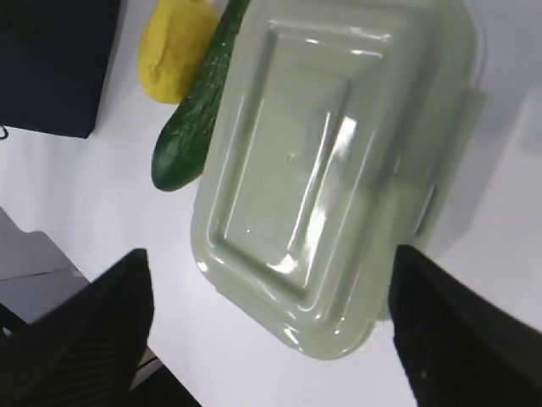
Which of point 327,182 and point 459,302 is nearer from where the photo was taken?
point 459,302

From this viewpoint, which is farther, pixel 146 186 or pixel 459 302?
pixel 146 186

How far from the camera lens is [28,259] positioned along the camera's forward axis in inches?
59.81

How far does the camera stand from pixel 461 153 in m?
0.175

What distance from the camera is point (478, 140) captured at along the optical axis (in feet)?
0.560

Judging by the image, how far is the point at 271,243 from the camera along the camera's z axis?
170mm

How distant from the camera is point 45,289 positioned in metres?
1.617

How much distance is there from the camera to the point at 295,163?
0.162 m

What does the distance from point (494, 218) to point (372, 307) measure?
6.5 centimetres

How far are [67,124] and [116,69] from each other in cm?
6.1

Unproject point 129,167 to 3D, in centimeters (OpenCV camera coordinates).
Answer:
(-11.5, -1.7, 33.4)

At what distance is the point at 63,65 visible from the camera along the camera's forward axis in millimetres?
321

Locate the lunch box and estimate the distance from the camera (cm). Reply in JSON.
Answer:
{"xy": [325, 169], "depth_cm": 15.3}

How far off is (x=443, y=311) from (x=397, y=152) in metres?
0.062

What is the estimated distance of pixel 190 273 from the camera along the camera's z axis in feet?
0.949

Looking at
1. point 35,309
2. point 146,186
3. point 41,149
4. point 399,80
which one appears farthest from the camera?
point 35,309

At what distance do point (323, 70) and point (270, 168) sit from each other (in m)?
0.043

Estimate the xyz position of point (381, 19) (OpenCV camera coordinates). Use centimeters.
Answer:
(3.6, -5.6, 13.8)
